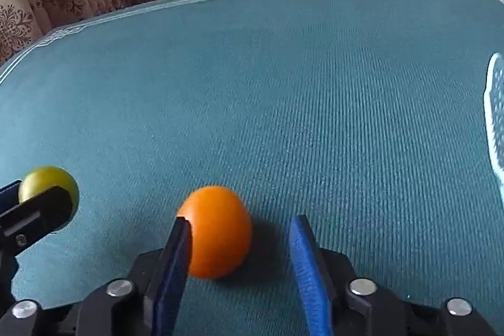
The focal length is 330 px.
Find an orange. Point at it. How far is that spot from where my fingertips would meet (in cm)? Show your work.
Where the fingertips would meet: pixel (243, 232), depth ≈ 12.9 cm
Orange: pixel (215, 231), depth ≈ 13.5 cm
Ahead = object depth - fingertip depth = 13.5 - 12.9 = 0.6 cm
Right of the fingertips ≈ -1.2 cm
Down from the fingertips ≈ 0.1 cm
Total distance = sqrt(ahead^2 + right^2 + down^2) = sqrt(0.6^2 + (-1.2)^2 + 0.1^2) = 1.3 cm
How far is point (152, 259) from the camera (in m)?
0.097
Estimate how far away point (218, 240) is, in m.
0.134
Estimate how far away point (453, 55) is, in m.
0.229
